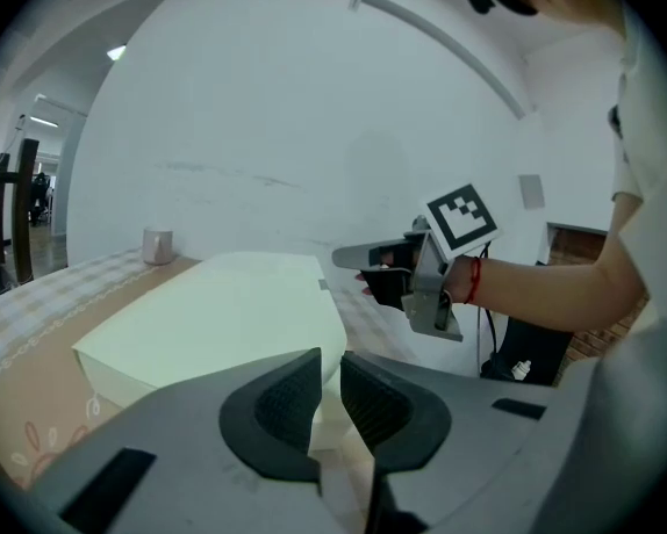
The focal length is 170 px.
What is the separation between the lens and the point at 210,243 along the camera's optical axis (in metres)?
0.471

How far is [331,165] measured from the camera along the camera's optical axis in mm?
499

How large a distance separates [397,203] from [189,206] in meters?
0.681

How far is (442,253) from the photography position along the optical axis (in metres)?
0.143

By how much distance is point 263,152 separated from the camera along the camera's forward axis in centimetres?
44.5

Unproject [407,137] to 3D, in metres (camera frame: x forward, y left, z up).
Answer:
(0.525, -0.269, 0.467)

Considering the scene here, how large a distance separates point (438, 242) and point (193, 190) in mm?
625

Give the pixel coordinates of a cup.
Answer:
(159, 245)

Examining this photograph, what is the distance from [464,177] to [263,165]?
0.798 m

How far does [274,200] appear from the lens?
48.8cm

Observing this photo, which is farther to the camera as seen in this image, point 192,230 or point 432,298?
point 192,230

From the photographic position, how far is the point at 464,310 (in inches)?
32.17

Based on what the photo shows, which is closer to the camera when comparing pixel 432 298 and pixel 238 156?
pixel 432 298

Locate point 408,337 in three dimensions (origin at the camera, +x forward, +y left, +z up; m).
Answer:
(0.748, -0.348, -0.325)

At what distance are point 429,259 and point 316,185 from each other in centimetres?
45.1

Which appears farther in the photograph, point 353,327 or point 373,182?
point 373,182

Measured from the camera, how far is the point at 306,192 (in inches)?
19.79

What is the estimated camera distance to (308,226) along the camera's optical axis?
52.9 cm
